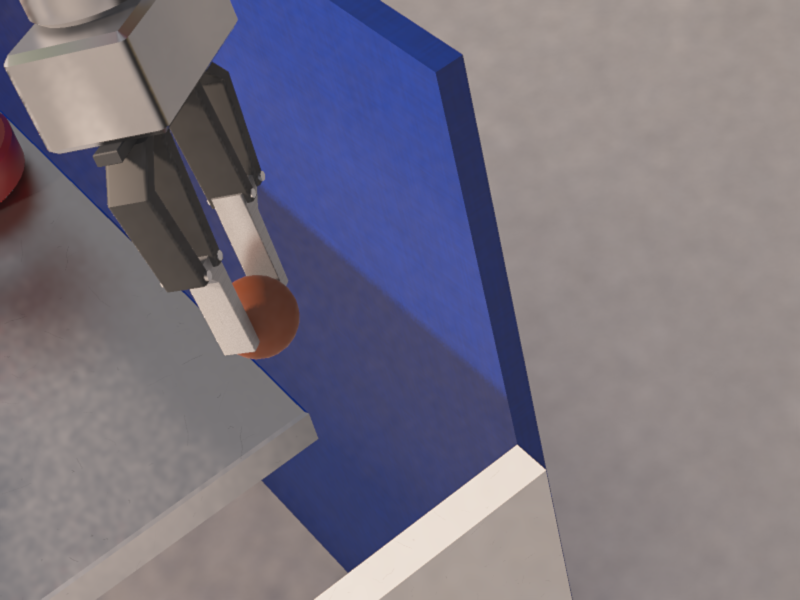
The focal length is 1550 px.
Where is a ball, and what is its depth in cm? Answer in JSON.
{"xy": [268, 313], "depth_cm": 71.3}
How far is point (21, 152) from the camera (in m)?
1.176
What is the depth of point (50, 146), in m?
0.635
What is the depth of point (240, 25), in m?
1.082
